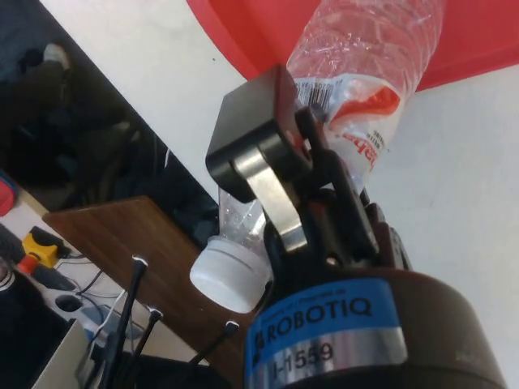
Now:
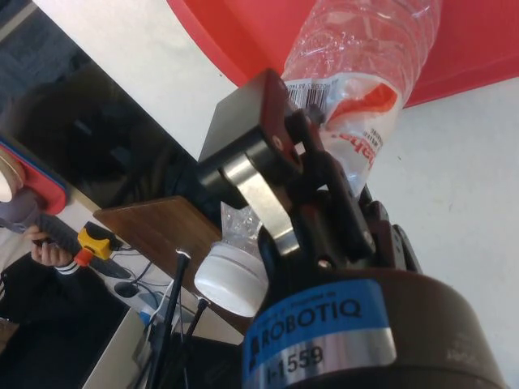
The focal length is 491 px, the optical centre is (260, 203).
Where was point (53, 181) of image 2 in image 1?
[0, 180]
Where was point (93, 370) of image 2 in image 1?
[32, 387]
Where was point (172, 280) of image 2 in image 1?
[122, 292]
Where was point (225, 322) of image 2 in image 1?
[178, 338]
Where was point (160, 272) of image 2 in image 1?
[110, 283]
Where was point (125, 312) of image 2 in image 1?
[68, 326]
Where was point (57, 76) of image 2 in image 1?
[2, 77]
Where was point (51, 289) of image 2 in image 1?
out of view
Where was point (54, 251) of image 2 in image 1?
out of view
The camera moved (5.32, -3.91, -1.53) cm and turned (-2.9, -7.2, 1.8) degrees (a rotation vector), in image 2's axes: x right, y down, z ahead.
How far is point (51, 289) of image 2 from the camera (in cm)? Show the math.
In image 1: out of view, so can't triangulate
Depth by eye: about 168.1 cm
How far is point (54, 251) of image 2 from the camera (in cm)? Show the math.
In image 1: out of view, so can't triangulate
Depth by eye: about 151.3 cm
